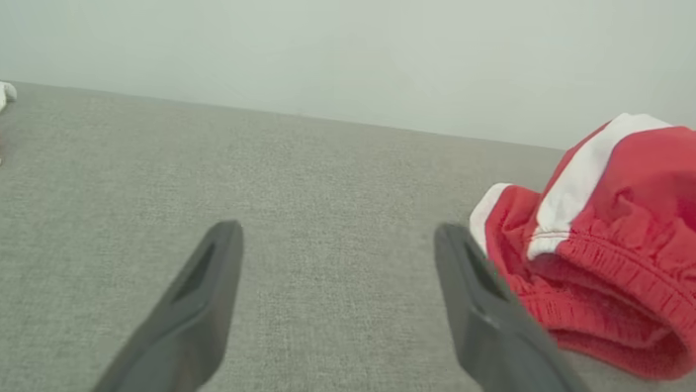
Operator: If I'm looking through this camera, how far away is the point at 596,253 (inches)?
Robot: 10 in.
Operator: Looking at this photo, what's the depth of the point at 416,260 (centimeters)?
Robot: 29 cm.
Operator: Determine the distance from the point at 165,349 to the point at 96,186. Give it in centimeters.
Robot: 26 cm.
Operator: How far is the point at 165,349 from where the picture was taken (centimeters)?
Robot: 7 cm.
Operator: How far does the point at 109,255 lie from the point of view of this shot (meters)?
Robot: 0.24 m.
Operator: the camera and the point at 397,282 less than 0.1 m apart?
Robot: Nope.
